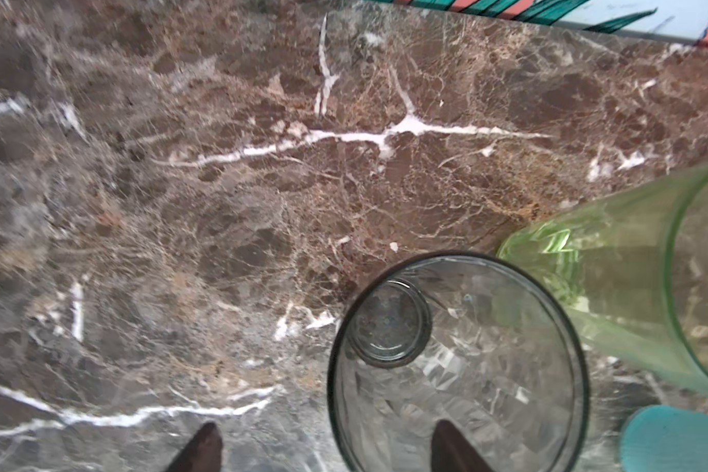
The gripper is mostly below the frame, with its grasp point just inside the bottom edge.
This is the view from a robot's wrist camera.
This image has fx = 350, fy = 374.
How far should I advance the hand so its fingertips are level with the green faceted tumbler at <660, 293>? Tell me briefly. Around 3.2 centimetres forward.
Before grasping, in my camera's picture, do I need to go up or down to point straight at the green faceted tumbler at <660, 293>? Tell me briefly. Up, in the image.
which way to nudge the arm for the green faceted tumbler at <660, 293>, left or right
Tell me briefly. Confirmed: right.
